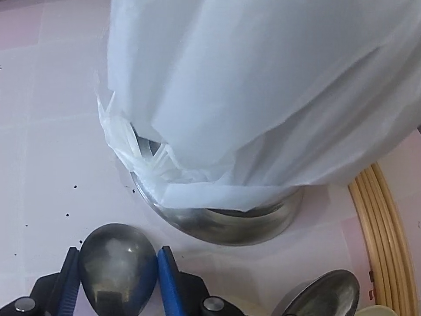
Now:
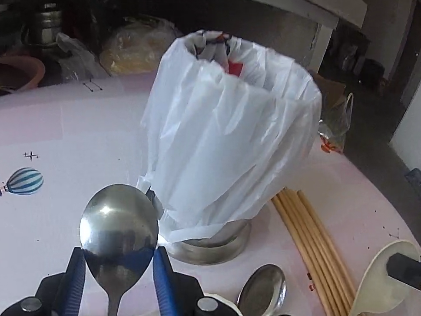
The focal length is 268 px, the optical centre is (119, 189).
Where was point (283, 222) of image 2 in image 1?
[345, 185]
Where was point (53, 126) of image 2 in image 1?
[29, 30]
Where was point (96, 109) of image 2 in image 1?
[90, 8]
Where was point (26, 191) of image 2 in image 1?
out of view
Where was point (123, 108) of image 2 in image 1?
hidden
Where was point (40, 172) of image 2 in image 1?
out of view
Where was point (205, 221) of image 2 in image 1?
[242, 176]
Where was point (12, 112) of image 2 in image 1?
out of view
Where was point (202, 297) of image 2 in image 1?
on the gripper
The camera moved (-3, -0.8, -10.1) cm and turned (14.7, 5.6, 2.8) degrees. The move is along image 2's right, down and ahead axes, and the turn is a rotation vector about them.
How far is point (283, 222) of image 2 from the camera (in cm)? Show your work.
Match in image 1: (345, 185)
Lens distortion: too large to triangulate
Depth by eye ≈ 26.2 cm
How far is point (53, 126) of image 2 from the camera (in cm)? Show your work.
Match in image 1: (29, 30)
Lens distortion: too large to triangulate
Depth by eye ≈ 34.4 cm
